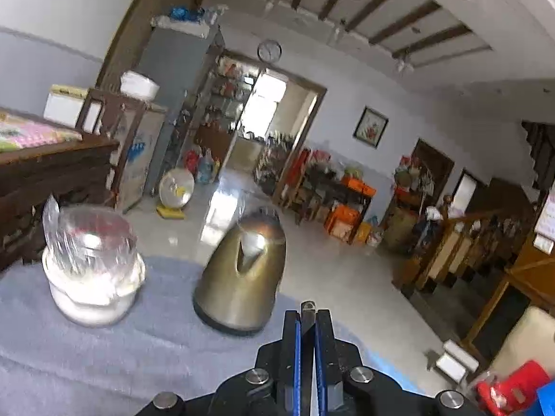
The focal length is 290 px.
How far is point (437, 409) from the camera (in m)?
0.061
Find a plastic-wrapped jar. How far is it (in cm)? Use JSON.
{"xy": [91, 269], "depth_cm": 32.0}
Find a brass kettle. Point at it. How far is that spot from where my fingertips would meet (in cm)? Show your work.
Where the fingertips would meet: pixel (301, 320), depth: about 13.1 cm
Brass kettle: pixel (243, 279), depth: about 47.9 cm
Ahead = object depth - fingertip depth = 47.9 - 13.1 = 34.8 cm
Right of the fingertips: about -9.7 cm
Down from the fingertips: about 2.4 cm
Total distance = sqrt(ahead^2 + right^2 + down^2) = sqrt(34.8^2 + (-9.7)^2 + 2.4^2) = 36.2 cm
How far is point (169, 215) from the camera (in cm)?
232.9
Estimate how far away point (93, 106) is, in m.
1.099
